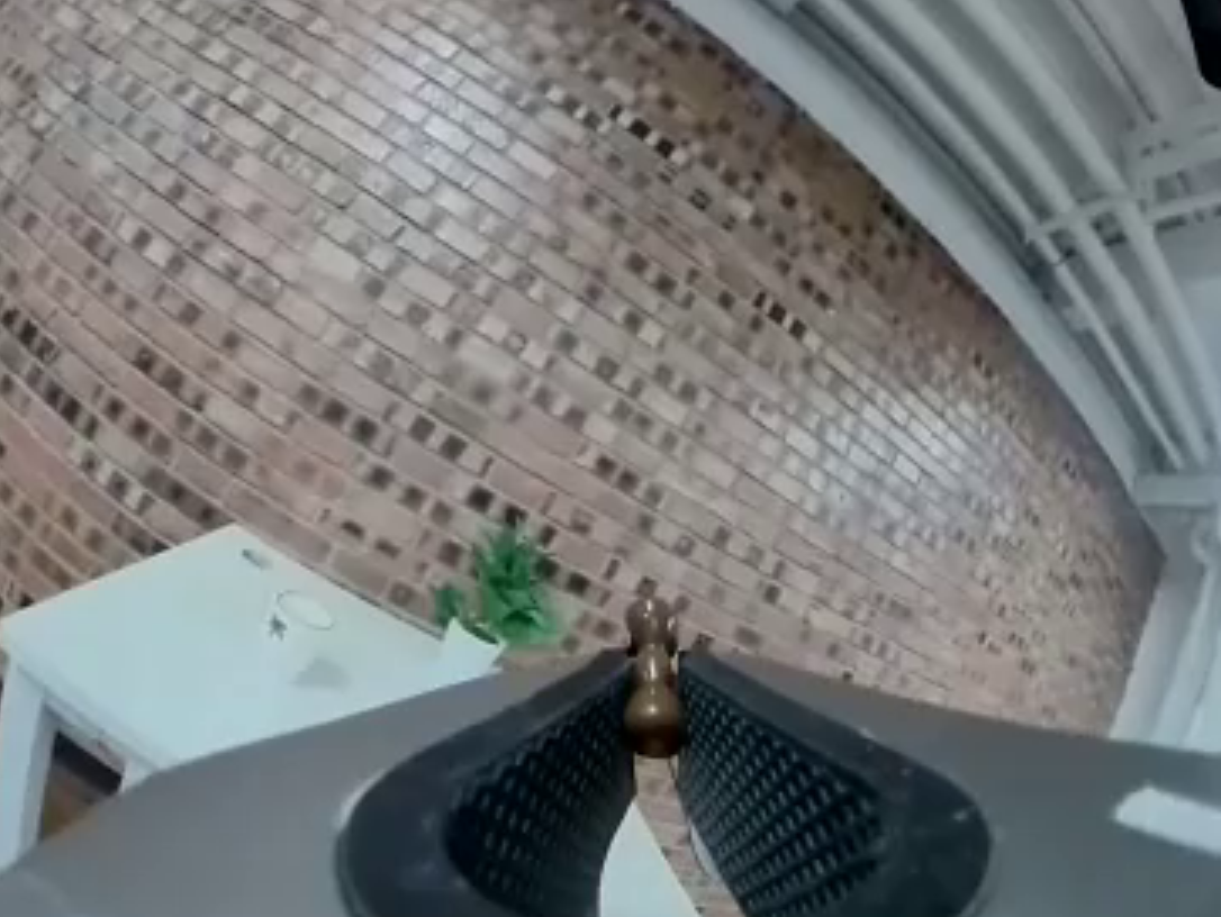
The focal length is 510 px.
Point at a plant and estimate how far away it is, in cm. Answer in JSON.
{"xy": [507, 611], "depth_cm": 83.0}
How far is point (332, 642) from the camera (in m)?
0.675
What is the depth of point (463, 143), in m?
0.980
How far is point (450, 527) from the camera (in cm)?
95.1
